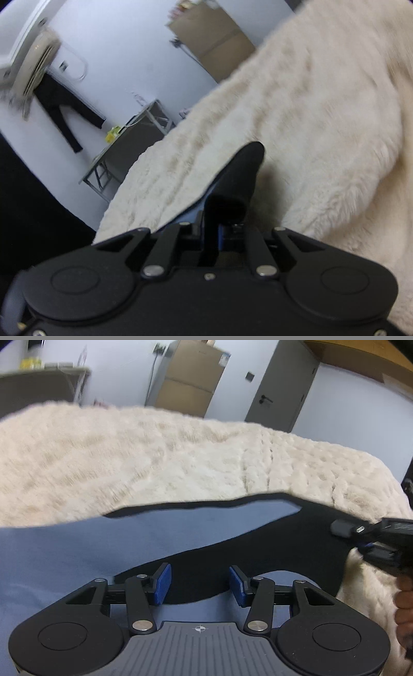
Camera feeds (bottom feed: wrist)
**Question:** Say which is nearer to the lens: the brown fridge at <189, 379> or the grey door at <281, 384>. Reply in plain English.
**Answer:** The nearer to the camera, of the brown fridge at <189, 379> and the grey door at <281, 384>, is the brown fridge.

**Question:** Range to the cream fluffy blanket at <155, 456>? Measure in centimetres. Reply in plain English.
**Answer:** In camera coordinates, the cream fluffy blanket at <155, 456> has a depth of 35.9 centimetres.

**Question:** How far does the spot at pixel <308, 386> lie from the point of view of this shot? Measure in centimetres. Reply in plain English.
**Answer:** The spot at pixel <308, 386> is at a depth of 168.2 centimetres.

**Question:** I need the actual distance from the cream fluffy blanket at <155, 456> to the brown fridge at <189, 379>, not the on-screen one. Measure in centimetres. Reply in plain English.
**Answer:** A straight line from the cream fluffy blanket at <155, 456> to the brown fridge at <189, 379> would be 101.4 centimetres long.

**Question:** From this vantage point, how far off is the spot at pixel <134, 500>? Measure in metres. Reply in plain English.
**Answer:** From the viewpoint of this photo, the spot at pixel <134, 500> is 0.239 metres away.

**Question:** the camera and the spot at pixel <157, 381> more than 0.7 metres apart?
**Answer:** yep

